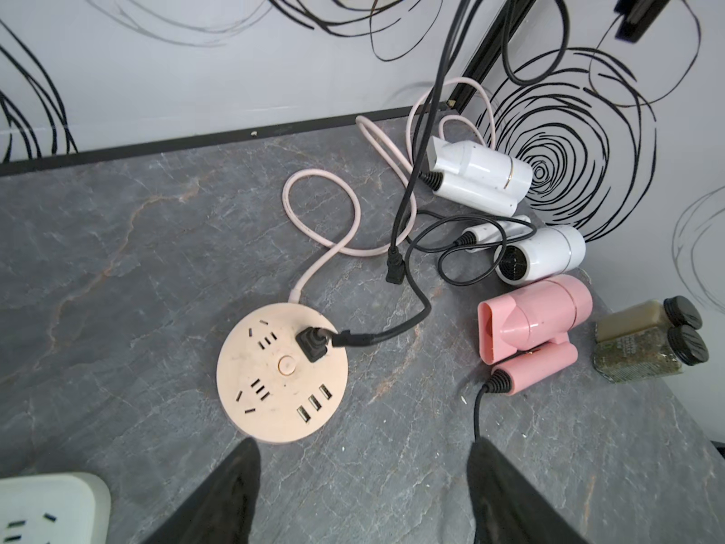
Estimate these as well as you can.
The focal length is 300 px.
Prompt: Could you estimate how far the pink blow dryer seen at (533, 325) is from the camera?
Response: approx. 13.3 in

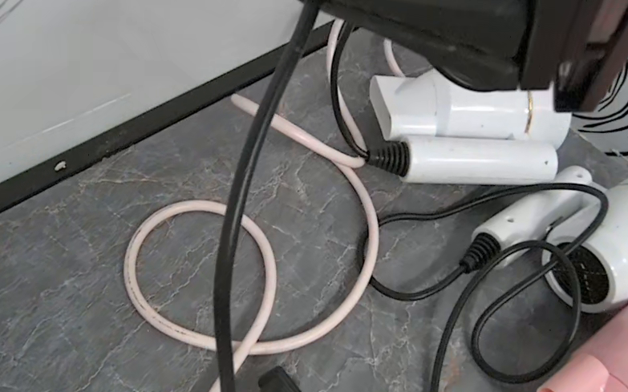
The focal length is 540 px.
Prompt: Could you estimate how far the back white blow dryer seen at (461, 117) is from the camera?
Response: approx. 16.7 in

